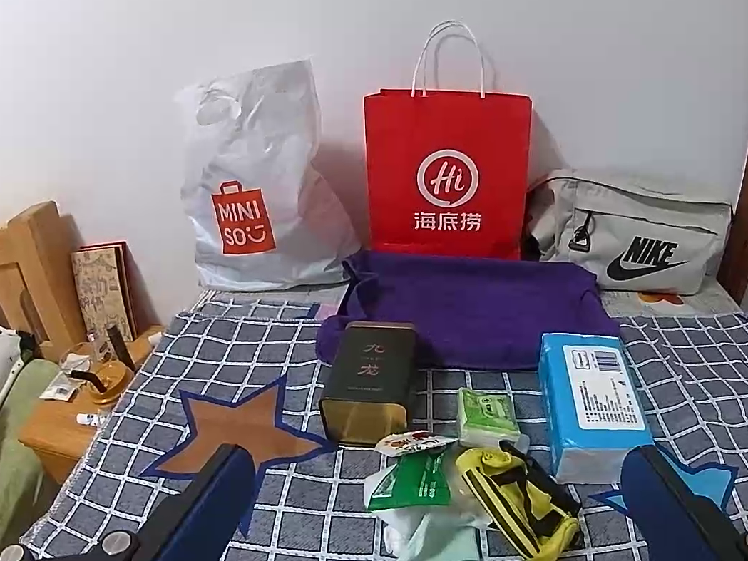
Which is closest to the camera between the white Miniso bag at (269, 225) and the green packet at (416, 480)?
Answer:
The green packet
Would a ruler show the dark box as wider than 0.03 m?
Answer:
Yes
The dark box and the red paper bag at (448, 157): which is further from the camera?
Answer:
The red paper bag
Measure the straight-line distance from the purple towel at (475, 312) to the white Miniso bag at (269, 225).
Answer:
Around 0.299 m
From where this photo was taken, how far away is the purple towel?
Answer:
Around 0.589 m
